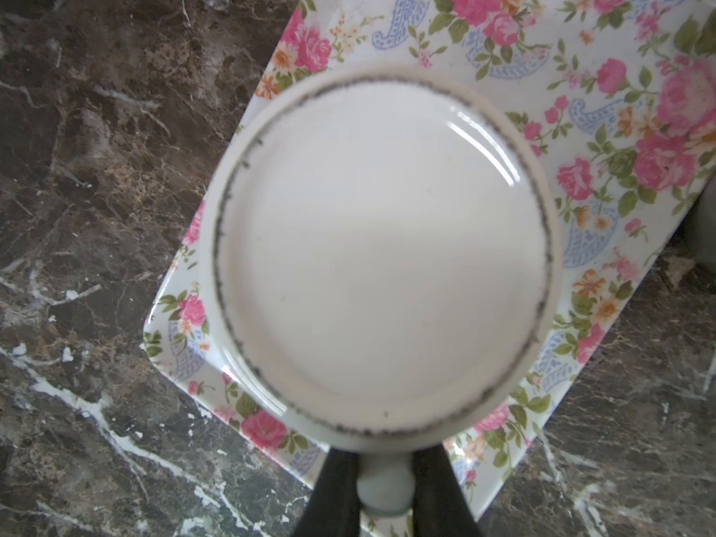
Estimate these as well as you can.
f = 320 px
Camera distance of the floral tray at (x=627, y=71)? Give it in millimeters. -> around 157mm
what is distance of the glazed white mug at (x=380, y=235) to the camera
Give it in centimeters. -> around 6.5cm
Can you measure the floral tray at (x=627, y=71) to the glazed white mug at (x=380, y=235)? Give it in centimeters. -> around 17.3cm
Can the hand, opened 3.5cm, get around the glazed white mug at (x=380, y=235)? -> no
